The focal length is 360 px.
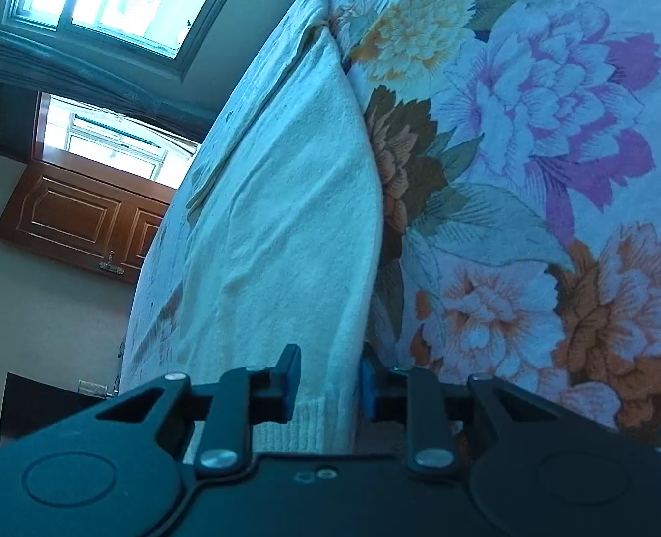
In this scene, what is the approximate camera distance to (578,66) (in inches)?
4.17

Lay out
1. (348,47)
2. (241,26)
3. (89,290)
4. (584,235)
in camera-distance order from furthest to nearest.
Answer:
1. (89,290)
2. (241,26)
3. (348,47)
4. (584,235)

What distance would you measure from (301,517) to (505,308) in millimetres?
103

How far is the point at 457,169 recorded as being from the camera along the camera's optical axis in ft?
0.51

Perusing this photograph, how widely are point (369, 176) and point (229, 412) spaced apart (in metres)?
0.15

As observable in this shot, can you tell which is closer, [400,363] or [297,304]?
[400,363]

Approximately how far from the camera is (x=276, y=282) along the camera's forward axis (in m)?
0.25

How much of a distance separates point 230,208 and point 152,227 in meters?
2.61

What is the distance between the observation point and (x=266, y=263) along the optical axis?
0.27 metres

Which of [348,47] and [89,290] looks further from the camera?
[89,290]

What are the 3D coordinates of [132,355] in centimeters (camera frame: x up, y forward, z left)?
(-24.6, 89.7, 55.4)

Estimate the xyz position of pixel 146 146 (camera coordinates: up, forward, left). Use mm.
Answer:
(1546, 4038, 2336)

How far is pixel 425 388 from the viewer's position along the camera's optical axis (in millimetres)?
86

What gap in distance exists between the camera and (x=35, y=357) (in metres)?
1.76

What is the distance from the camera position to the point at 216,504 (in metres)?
0.05

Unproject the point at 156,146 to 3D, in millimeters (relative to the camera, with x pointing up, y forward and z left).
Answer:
(1517, 3992, 2155)

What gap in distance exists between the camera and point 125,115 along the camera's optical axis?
1926 mm

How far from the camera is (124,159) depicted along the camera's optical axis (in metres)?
4.10

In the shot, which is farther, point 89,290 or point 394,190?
point 89,290

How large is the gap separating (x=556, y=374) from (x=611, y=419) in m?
0.03

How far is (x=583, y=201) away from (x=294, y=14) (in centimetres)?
61.5

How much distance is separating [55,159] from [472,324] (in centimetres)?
329.2

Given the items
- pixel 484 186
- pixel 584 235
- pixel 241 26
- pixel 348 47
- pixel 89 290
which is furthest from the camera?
pixel 89 290
